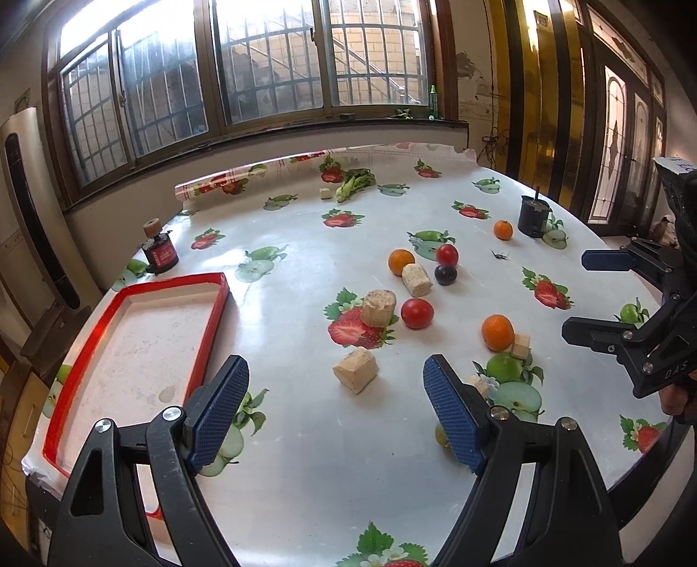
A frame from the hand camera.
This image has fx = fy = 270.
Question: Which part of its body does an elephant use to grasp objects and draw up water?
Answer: An elephant uses its trunk for these purposes.

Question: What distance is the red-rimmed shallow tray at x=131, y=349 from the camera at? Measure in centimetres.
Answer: That's 27.0 cm.

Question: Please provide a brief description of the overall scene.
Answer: The view shows a table with a white covering printed with strawberries and green fruit, on which small round items, pale blocks and a tray are placed. Black gripper fingers with blue pads extend into view from the bottom, and another similar gripper is visible on the right. Behind the table there are large barred windows, with a door on the right.

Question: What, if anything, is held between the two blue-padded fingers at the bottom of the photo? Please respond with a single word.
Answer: Nothing

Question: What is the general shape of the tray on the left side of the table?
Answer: The tray is roughly rectangular.

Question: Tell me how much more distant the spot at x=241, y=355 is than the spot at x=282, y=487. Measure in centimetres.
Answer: 10.6 cm behind.

